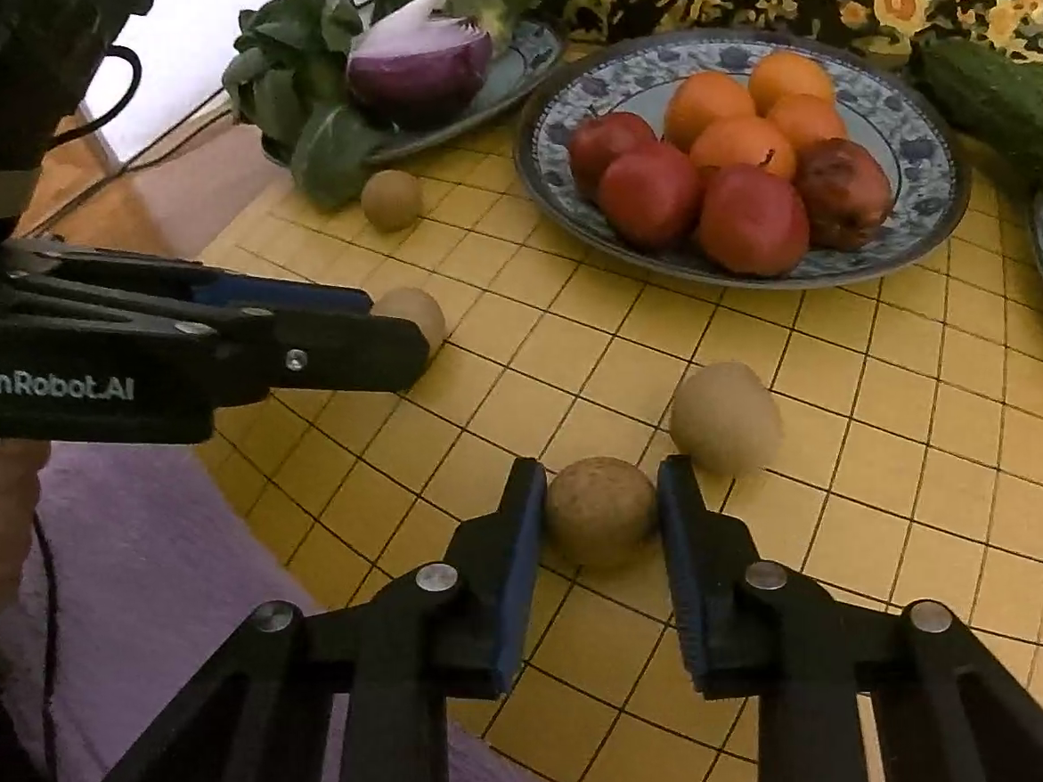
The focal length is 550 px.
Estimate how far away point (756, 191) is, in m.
0.133
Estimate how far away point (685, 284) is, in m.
0.171
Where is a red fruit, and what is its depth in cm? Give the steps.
Pixel: (711, 207)
Edge pixels: (702, 210), (809, 234)
Size in pixels = sqrt((809 - 702)^2 + (234 - 210)^2) = 110 px
Real size: about 2.9 cm
Depth = focal length * real size / size in pixels = 550 * 2.9 / 110 = 14.5 cm
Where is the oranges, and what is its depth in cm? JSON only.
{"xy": [746, 109], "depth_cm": 17.2}
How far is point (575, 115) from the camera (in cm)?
22.2
